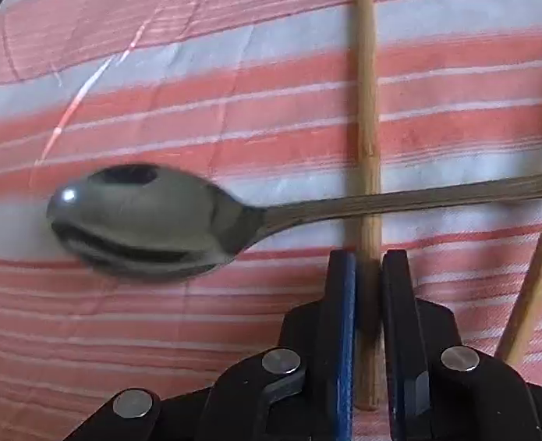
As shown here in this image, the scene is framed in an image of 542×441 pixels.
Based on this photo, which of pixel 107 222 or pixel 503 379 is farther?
pixel 107 222

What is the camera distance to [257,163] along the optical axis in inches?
6.09

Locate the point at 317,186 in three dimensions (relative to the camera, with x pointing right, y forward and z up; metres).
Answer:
(0.014, 0.143, 0.010)

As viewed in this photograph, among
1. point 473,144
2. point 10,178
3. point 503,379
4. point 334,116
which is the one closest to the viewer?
point 503,379

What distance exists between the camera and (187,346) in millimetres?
131

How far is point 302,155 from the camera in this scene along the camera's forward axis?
0.495ft

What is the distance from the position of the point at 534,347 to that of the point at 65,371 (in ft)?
0.441

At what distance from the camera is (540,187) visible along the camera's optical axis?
120mm

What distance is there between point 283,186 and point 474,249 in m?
0.060

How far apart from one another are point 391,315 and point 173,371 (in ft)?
0.221

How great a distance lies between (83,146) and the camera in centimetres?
18.6

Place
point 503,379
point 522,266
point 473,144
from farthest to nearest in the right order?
point 473,144
point 522,266
point 503,379

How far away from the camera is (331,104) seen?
0.516 feet

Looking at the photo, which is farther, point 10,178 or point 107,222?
point 10,178

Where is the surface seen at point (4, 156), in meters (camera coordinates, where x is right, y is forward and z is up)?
(-0.128, 0.202, 0.024)

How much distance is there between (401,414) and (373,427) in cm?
4.0

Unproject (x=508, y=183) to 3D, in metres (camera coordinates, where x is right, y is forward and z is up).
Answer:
(0.066, 0.124, 0.009)

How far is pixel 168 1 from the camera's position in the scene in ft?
0.724

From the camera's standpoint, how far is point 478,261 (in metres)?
0.117

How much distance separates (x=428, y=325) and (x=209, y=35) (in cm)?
15.7

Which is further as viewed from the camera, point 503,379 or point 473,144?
point 473,144

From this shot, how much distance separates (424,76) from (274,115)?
53 millimetres

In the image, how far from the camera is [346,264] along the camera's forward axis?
4.38 inches
